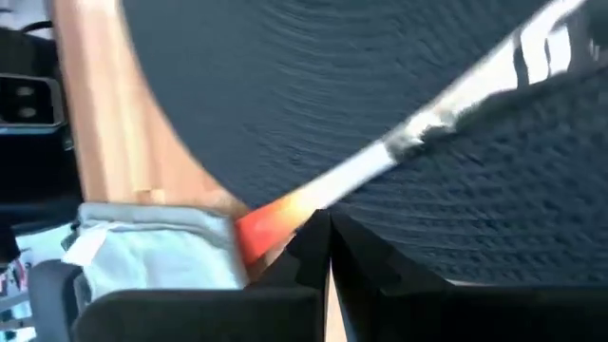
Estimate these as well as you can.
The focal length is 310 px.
does the camera sit more than 0.6 m from the spot at pixel (66,216)
(yes/no) no
Need to know if the spot at pixel (221,127) is further from the camera than the spot at pixel (85,66). (yes/no) no
Depth of the spot at pixel (382,31) from the viewer in m? 0.109
